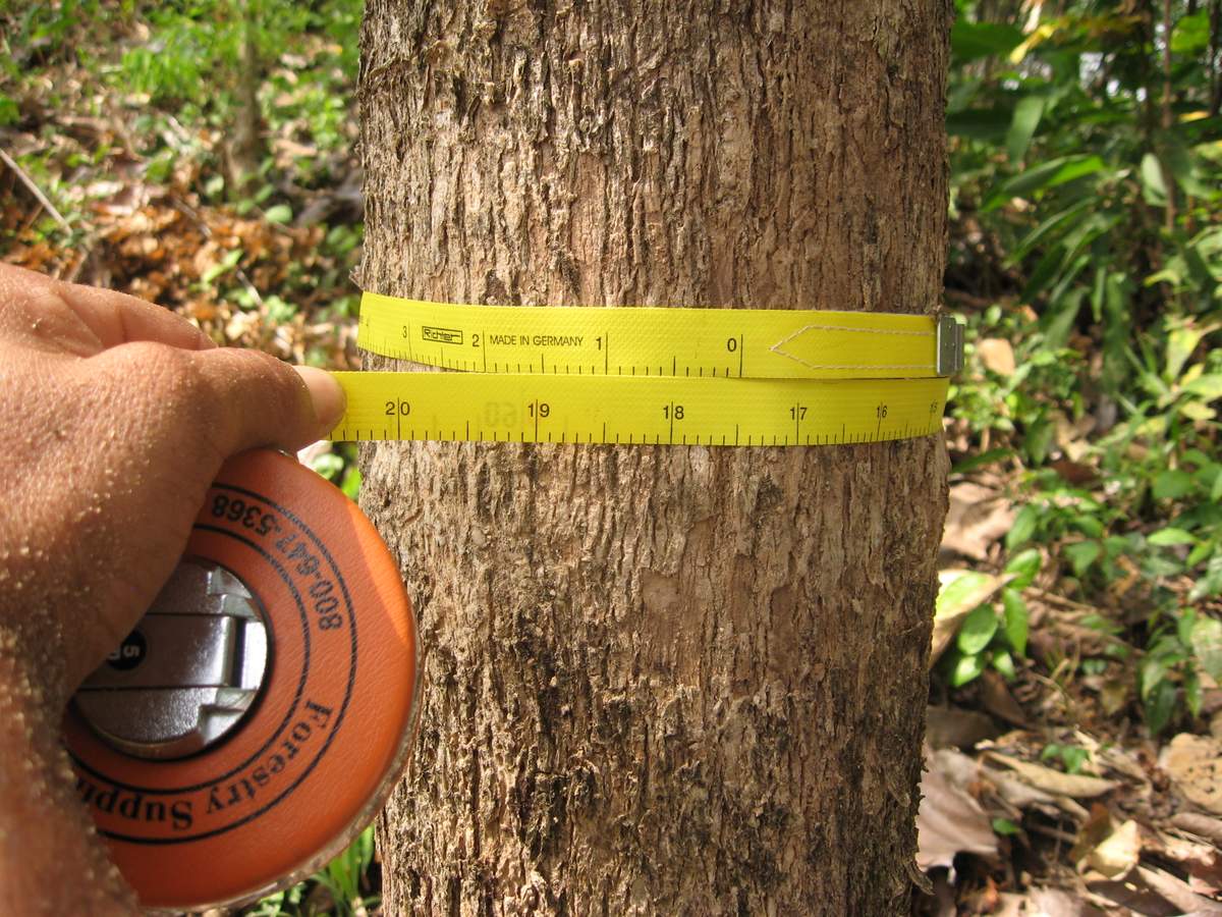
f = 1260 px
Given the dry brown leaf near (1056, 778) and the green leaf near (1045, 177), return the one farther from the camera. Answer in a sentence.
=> It would be the green leaf.
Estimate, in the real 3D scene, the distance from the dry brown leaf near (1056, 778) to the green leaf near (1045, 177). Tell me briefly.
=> Close to 560 mm.
